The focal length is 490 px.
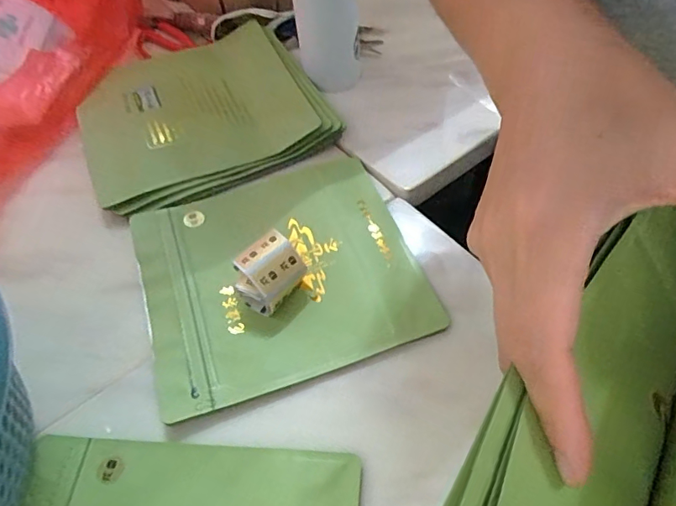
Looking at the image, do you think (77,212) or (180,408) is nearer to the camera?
(180,408)

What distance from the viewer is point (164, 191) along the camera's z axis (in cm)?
51.0

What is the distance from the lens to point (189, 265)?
1.520 ft

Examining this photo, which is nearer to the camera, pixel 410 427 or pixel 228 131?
pixel 410 427

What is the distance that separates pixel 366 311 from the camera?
419mm

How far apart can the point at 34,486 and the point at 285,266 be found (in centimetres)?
23.4

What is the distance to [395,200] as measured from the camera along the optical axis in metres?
0.505

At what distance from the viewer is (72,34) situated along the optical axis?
671 millimetres

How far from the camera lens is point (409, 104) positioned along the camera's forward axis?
2.009 feet

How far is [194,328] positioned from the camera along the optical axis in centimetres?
42.1

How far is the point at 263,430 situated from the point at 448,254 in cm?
22.8

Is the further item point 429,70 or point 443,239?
point 429,70

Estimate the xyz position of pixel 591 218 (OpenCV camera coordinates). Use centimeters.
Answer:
(7.6, -1.0, 14.4)

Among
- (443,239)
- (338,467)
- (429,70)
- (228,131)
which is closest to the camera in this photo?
(338,467)

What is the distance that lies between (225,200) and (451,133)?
0.255 metres

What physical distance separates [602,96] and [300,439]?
0.296 meters

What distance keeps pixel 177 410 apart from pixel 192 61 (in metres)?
0.440

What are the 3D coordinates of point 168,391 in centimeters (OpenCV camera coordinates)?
(-12.8, 10.6, 37.8)

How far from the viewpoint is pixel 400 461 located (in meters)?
0.345

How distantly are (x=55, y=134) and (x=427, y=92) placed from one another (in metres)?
0.435

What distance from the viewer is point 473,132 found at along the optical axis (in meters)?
0.551

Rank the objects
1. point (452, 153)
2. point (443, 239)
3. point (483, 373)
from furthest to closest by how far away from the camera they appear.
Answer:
point (452, 153)
point (443, 239)
point (483, 373)

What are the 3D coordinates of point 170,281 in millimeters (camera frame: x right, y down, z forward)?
(-148, 27, 451)
